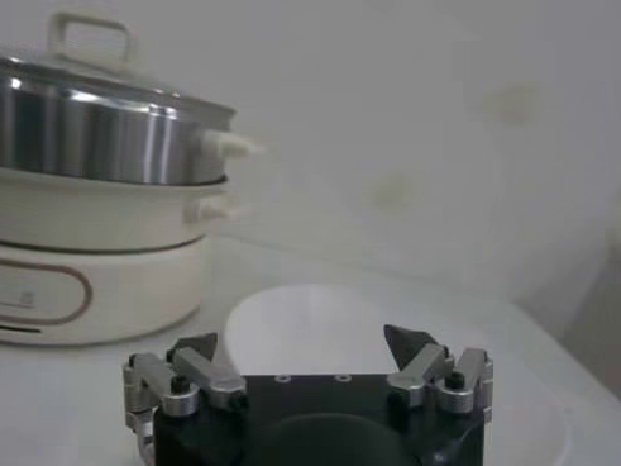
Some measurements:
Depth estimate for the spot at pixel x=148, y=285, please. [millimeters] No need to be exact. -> 363
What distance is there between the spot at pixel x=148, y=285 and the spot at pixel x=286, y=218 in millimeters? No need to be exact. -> 410
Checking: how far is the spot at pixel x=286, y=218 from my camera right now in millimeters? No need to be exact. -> 753
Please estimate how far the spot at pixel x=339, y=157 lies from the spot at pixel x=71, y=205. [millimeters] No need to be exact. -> 498
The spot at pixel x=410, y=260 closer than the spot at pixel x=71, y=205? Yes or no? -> no
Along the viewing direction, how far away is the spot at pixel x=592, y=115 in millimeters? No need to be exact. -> 702
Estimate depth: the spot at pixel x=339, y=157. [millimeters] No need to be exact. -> 729
